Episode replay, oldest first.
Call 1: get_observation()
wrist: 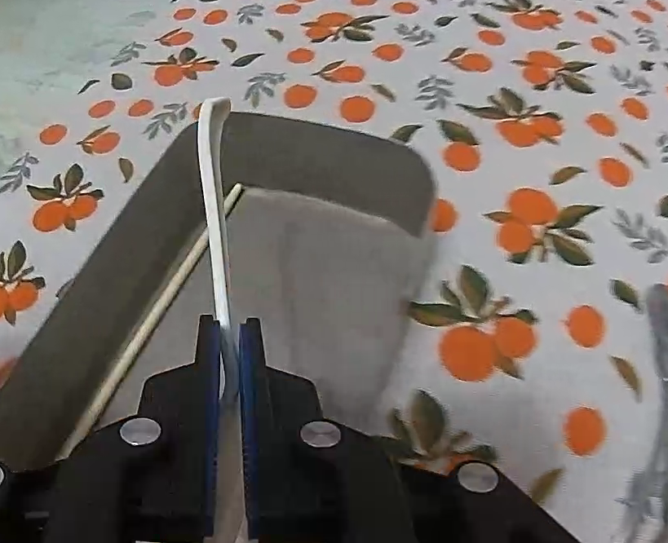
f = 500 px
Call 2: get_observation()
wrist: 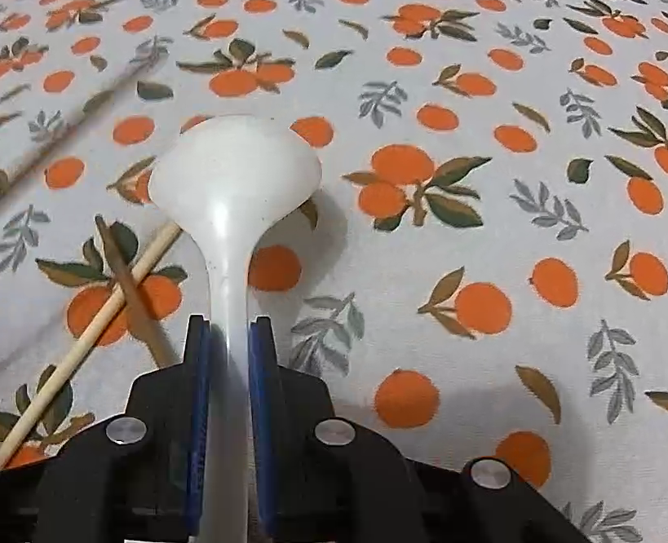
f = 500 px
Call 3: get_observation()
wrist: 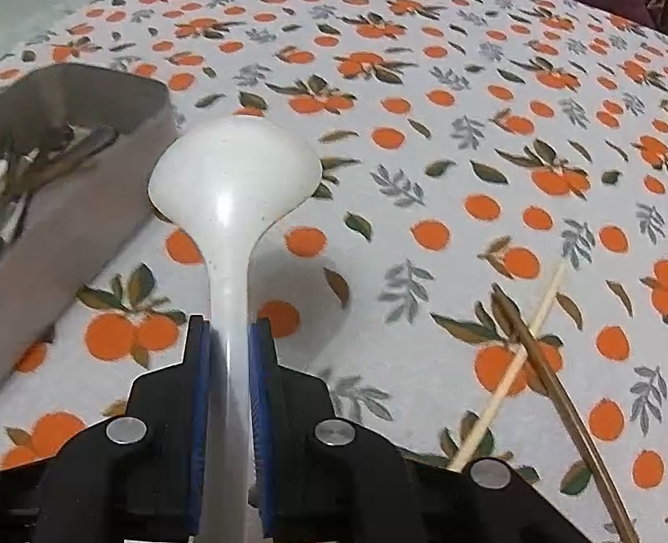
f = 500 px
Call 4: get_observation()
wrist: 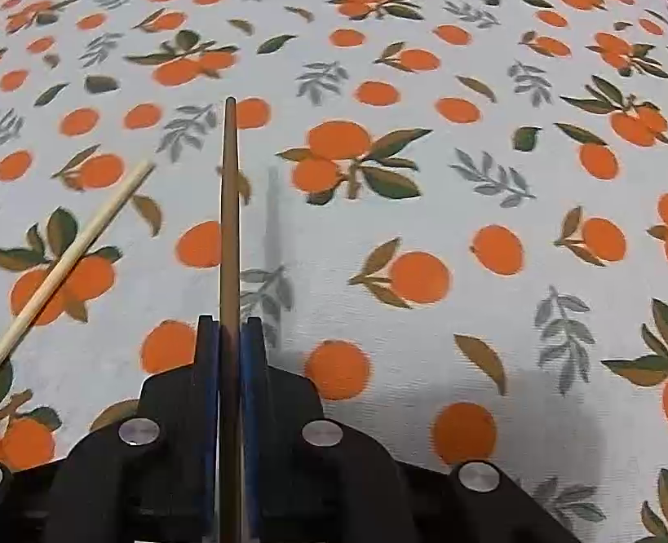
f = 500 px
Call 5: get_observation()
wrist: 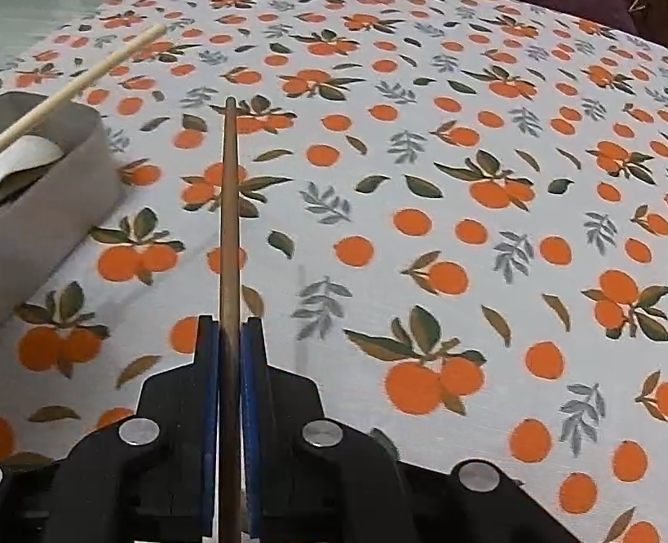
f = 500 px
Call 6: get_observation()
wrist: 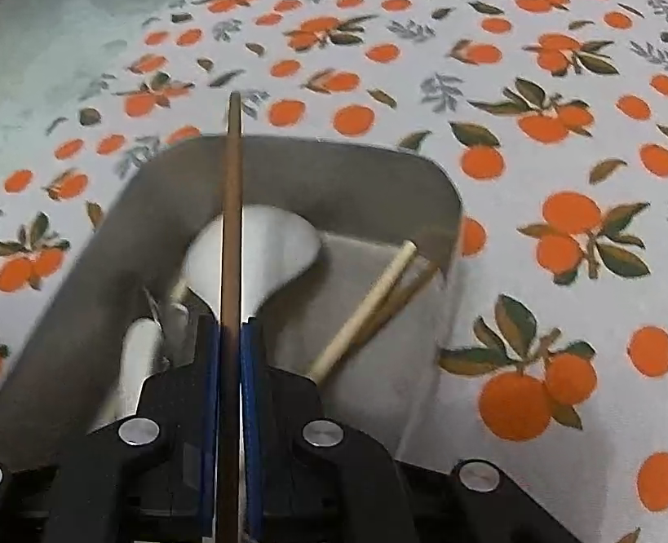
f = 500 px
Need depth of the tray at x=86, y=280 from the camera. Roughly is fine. 16cm
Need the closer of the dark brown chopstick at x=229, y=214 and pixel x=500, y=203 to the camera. the dark brown chopstick at x=229, y=214
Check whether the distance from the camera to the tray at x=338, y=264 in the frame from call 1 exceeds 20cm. yes
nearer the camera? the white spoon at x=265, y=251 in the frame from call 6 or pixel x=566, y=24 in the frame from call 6 the white spoon at x=265, y=251 in the frame from call 6
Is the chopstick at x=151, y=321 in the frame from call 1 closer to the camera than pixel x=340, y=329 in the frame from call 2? no
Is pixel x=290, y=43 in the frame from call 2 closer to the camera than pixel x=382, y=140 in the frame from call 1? no
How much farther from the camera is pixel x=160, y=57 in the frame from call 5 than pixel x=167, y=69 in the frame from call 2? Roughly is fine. 16cm
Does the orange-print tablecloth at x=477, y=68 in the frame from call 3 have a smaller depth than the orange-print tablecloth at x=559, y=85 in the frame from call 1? no
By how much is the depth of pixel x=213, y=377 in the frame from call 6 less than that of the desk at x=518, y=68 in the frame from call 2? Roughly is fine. 16cm
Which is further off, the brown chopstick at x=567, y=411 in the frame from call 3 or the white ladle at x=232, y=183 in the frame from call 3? the brown chopstick
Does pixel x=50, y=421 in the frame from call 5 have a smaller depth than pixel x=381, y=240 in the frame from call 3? yes
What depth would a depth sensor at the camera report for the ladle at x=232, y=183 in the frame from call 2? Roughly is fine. 14cm
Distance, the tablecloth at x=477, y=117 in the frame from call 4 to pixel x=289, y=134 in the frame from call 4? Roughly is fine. 9cm
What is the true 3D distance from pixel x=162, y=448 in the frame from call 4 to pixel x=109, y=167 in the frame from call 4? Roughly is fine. 16cm
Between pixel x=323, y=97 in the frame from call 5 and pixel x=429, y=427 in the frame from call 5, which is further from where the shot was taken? pixel x=323, y=97 in the frame from call 5
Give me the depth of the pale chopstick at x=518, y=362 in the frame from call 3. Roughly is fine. 22cm
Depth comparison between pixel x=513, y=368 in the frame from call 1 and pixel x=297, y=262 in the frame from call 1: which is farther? pixel x=297, y=262 in the frame from call 1
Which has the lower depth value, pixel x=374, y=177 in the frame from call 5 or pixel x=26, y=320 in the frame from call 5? pixel x=26, y=320 in the frame from call 5
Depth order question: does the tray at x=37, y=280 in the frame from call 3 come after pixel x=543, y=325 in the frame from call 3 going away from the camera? no
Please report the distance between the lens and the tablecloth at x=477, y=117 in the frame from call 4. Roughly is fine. 22cm
